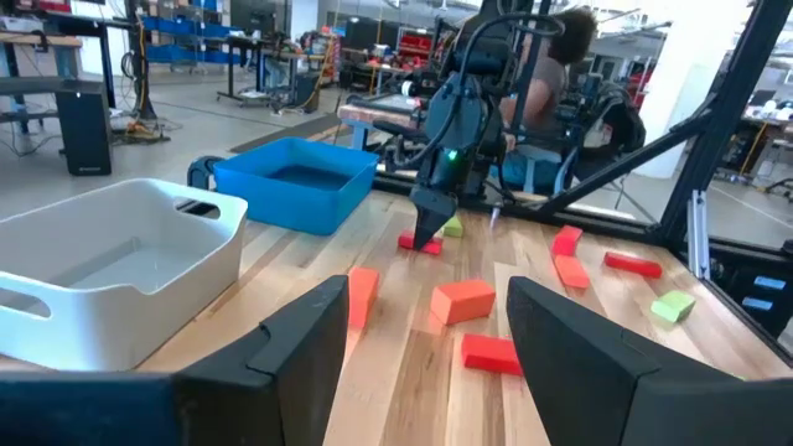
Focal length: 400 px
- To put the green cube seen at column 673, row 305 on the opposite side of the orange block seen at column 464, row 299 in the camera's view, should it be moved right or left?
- Left.
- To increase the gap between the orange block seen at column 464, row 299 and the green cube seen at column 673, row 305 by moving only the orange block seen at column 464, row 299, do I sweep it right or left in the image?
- Left.
